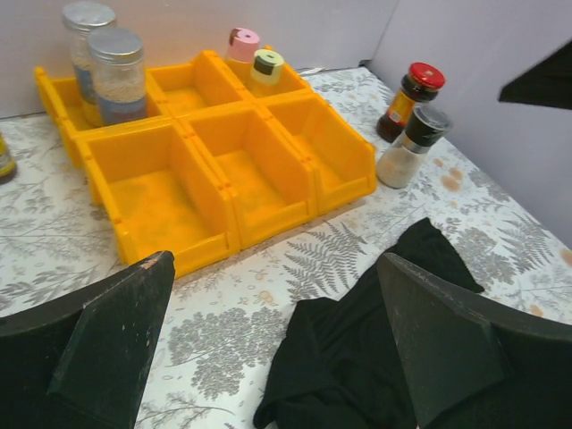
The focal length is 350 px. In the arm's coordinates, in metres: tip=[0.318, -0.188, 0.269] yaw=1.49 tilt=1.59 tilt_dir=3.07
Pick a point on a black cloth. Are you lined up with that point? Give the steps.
Black cloth: at (336, 375)
Spot straight below the gripper: (209, 401)
Offset right in the picture ~ 0.117 m
Offset up in the picture ~ 0.025 m
Picture right, in the arm's axes = (cos(yaw), sin(yaw)) = (cos(1.49), sin(1.49)) = (0.081, 0.997)
Picture up, in the arm's axes = (-sin(yaw), cos(yaw)) = (-0.997, 0.081)
Move = offset right * picture right + offset up * picture up = 0.117 * (0.081, 0.997) + 0.025 * (-0.997, 0.081) = (-0.015, 0.119) m
Goal = tip + move = (0.318, -0.188) + (-0.015, 0.119) = (0.303, -0.069) m
Length of the move = sqrt((-0.015)**2 + 0.119**2) = 0.120 m
Lined up (within 0.02 m)? 0.120 >= 0.02, so no
